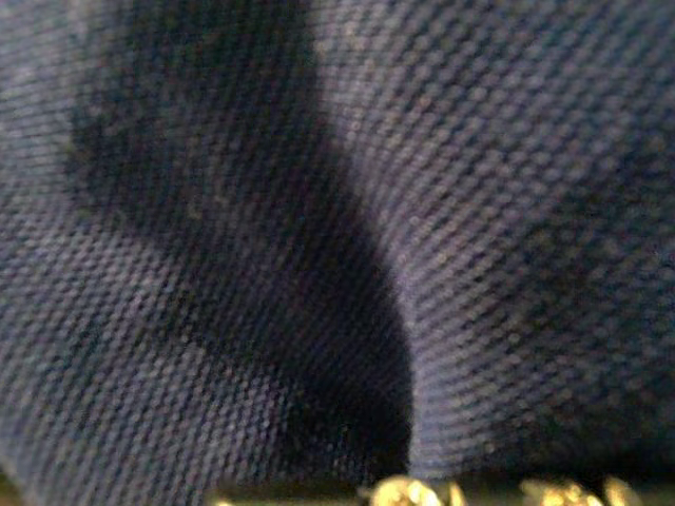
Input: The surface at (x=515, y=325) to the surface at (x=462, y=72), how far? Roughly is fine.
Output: 4 centimeters
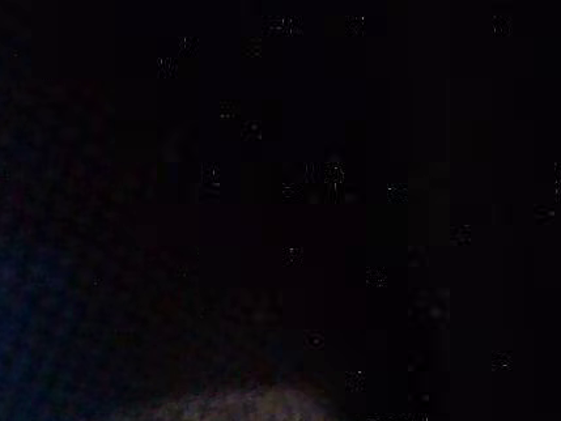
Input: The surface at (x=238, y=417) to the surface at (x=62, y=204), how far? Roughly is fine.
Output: 4 centimeters
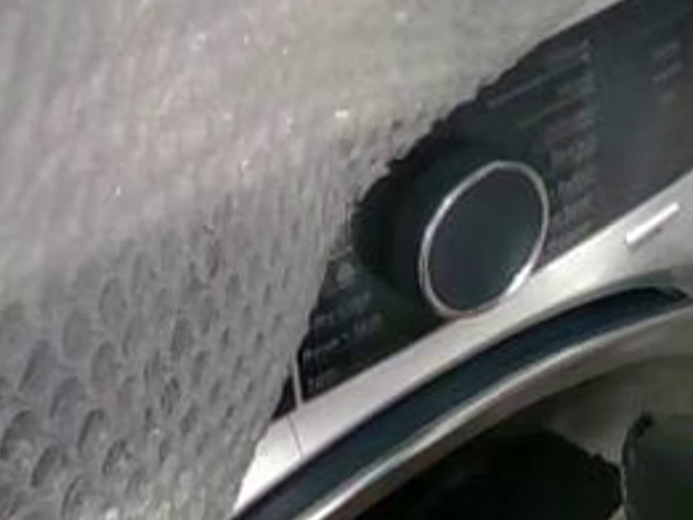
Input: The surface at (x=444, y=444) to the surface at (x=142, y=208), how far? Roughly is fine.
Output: 25 centimeters
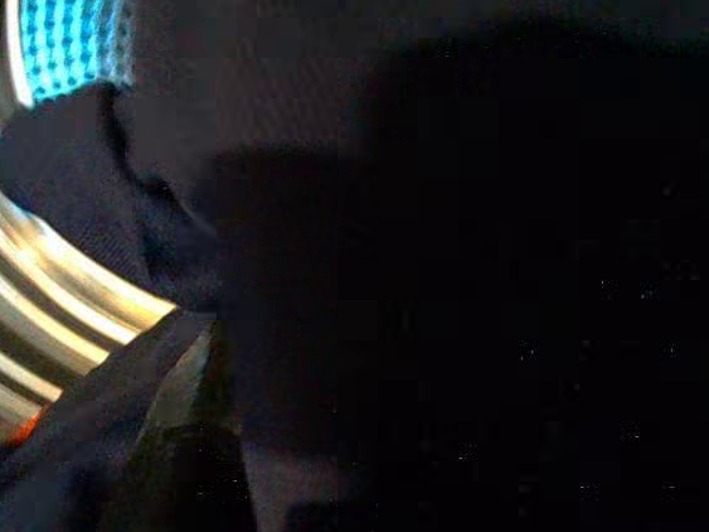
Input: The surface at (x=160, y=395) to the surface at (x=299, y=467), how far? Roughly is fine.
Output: 2 centimeters
